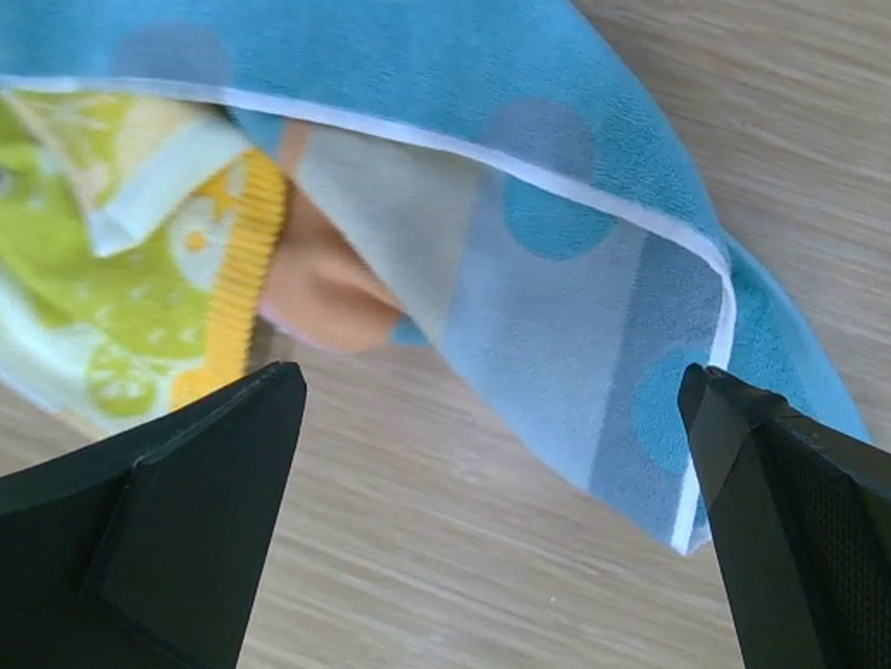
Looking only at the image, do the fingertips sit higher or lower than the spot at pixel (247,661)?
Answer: higher
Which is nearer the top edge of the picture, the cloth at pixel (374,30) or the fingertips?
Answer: the cloth at pixel (374,30)
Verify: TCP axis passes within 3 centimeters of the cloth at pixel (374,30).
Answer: no
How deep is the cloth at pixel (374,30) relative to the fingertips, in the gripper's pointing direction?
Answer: 134 millimeters
